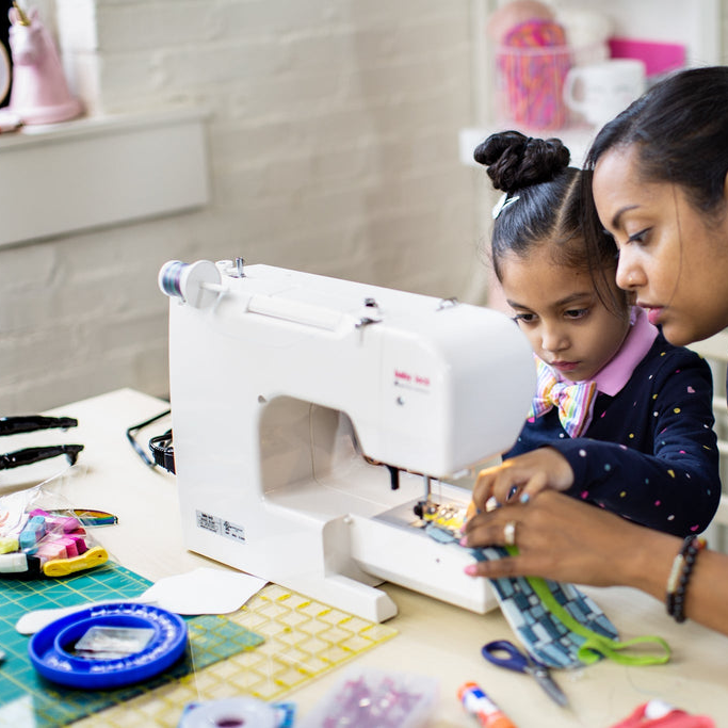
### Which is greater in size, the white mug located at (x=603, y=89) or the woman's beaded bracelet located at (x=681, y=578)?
The white mug

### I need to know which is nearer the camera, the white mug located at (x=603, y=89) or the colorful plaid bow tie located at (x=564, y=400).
The colorful plaid bow tie

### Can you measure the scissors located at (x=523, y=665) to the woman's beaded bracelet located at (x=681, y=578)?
0.14 meters

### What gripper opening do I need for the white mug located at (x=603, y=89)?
0.07 meters

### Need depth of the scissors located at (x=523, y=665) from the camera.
1.35 meters

